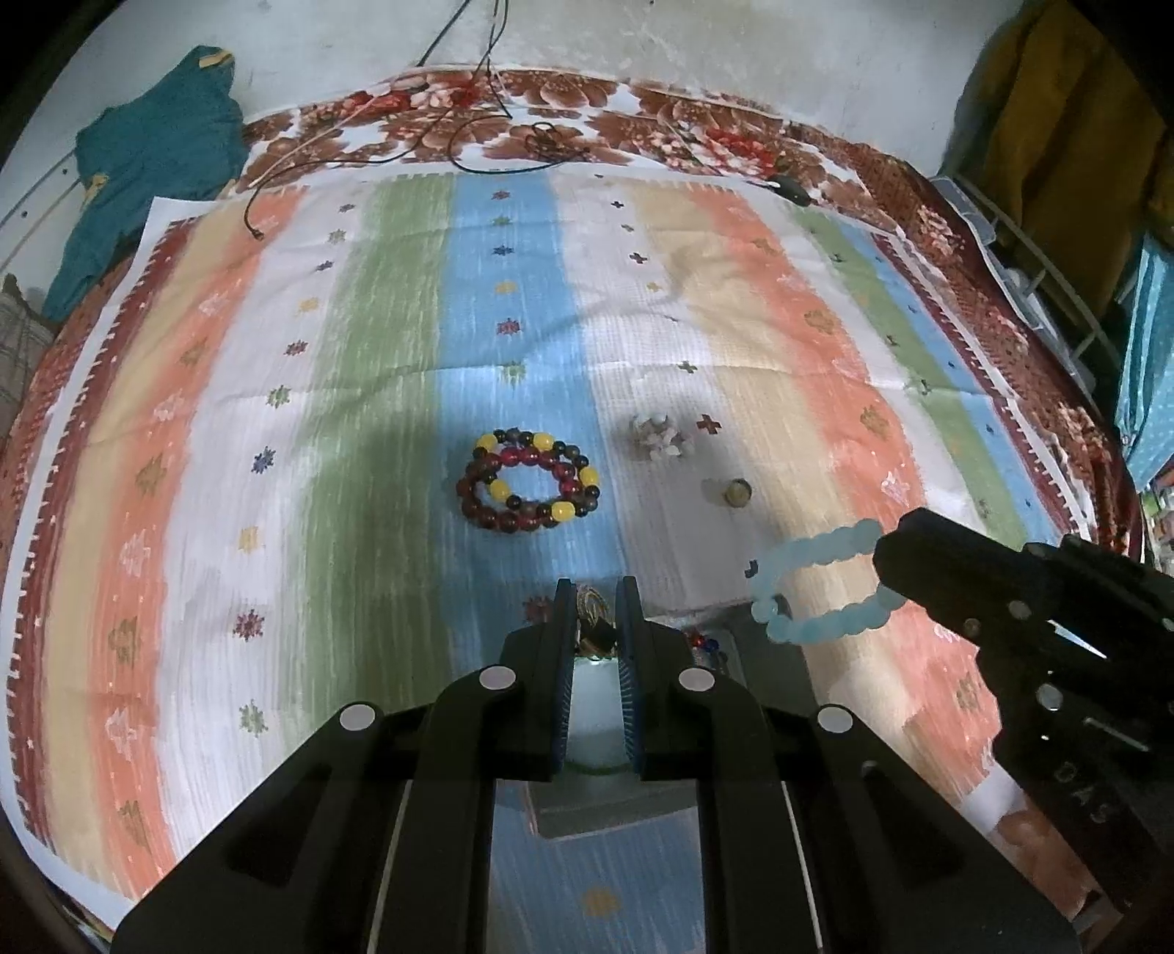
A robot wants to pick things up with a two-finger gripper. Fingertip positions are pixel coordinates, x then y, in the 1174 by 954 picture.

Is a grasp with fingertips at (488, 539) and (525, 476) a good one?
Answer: Yes

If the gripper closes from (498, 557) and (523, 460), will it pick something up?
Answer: Yes

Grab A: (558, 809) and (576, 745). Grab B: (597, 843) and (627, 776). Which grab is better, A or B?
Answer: B

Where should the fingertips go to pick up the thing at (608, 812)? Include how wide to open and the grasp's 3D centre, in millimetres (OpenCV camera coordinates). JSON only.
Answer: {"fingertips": [[602, 840], [606, 787]], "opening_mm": 28, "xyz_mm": [4, 153, 169]}

